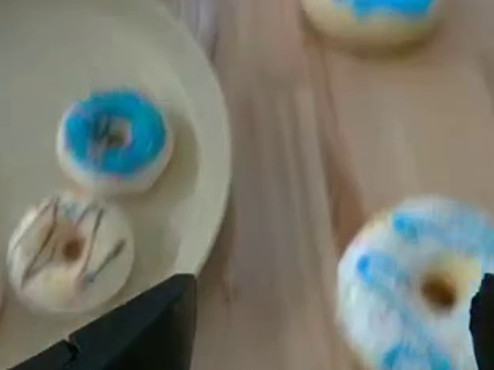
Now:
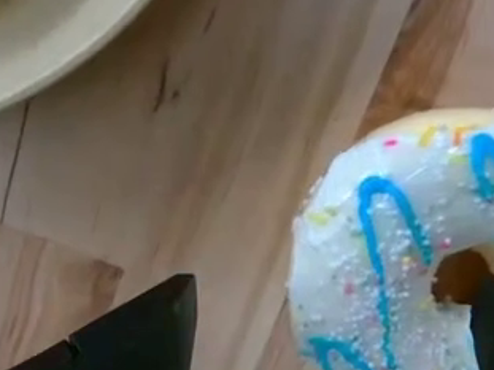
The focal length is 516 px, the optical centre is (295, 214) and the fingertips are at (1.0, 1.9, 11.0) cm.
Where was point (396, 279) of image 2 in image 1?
[400, 301]
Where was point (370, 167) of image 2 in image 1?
[356, 254]
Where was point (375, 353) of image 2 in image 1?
[417, 342]
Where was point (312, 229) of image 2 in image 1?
[346, 301]
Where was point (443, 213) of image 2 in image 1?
[401, 258]
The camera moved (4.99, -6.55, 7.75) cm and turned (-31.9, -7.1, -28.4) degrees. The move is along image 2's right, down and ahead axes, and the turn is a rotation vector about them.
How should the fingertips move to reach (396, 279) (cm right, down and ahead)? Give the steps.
In image 1: (400, 301)
Lens distortion: small
With the camera's turn undone = (400, 301) rotated by (31.9, 7.1, 28.4) degrees = (488, 75)
Disparity in y = 75 - 279 = -204 px
Pixels from centre = 75 - 214 = -139 px
Depth = (focal length · move down - pixels from centre · move ahead) / disparity = (516 · (-6.55) - (-139) · 7.75) / (-204) = (-3379.8 - (-1077.25)) / (-204) = -2302.55 / (-204) = 11.3 cm
Right of the camera = (x - centre x) · depth / focal length = (396 - 295) · 11.3 / 516 = 2.2 cm
Down from the camera = (y - centre y) · depth / focal length = (279 - 214) · 11.3 / 516 = 1.4 cm
Offset = (right, down, depth) - fingertips = (2.2, 1.4, 11.3) - (1.0, 1.9, 11.0) = (1.2, -0.5, 0.3) cm
Between the fingers? yes
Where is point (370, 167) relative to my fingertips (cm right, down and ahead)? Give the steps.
In image 1: (356, 254)
Lens distortion: small
With the camera's turn undone = (356, 254) rotated by (31.9, 7.1, 28.4) degrees = (478, 4)
Disparity in y = 4 - 167 = -163 px
Pixels from centre = 4 - 214 = -210 px
Depth = (focal length · move down - pixels from centre · move ahead) / disparity = (516 · (-6.55) - (-210) · 7.75) / (-163) = (-3379.8 - (-1627.5)) / (-163) = -1752.3 / (-163) = 10.8 cm
Right of the camera = (x - centre x) · depth / focal length = (370 - 295) · 10.8 / 516 = 1.6 cm
Down from the camera = (y - centre y) · depth / focal length = (167 - 214) · 10.8 / 516 = -1.0 cm
Offset = (right, down, depth) - fingertips = (1.6, -1.0, 10.8) - (1.0, 1.9, 11.0) = (0.6, -2.9, -0.2) cm
Between the fingers? no
